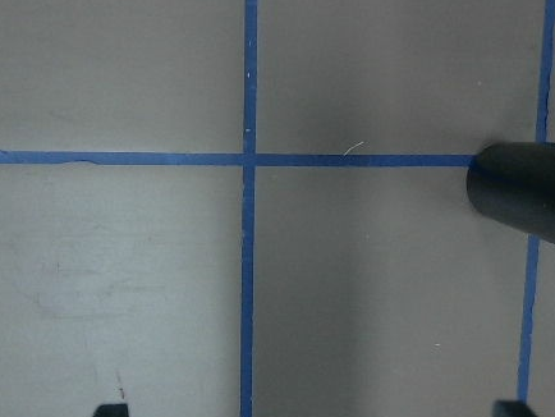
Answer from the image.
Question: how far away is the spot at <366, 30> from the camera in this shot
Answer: about 47.2 cm

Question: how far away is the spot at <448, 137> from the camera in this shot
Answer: about 49.0 cm

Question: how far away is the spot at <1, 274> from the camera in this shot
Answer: about 46.8 cm

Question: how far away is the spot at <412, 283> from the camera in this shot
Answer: about 50.3 cm

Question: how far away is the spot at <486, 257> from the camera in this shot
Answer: about 50.7 cm

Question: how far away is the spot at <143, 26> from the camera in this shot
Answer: about 45.5 cm

